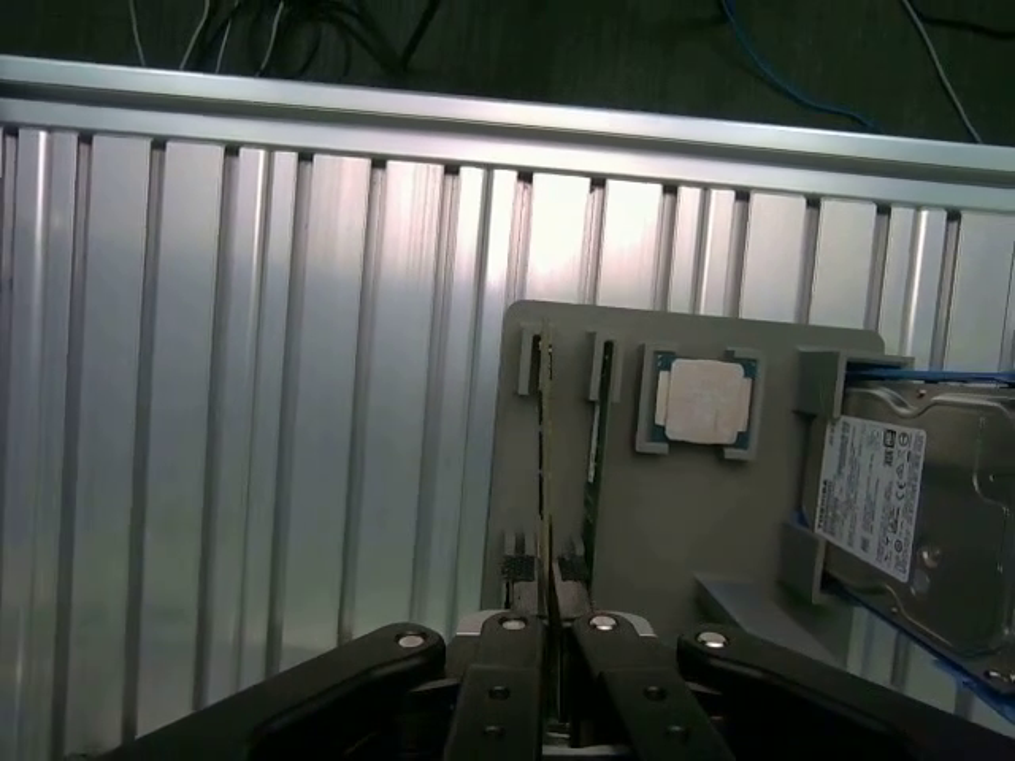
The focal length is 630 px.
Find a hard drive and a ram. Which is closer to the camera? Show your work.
Hard drive: at (906, 506), depth ≈ 24.8 cm
Ram: at (592, 478), depth ≈ 32.4 cm
Depths: 24.8 < 32.4
Closer: hard drive
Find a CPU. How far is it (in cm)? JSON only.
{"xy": [704, 400], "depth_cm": 32.2}
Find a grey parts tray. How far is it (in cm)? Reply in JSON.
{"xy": [666, 539], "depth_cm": 33.8}
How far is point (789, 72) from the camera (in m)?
1.21
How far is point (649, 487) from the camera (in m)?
0.34
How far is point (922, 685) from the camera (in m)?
0.35
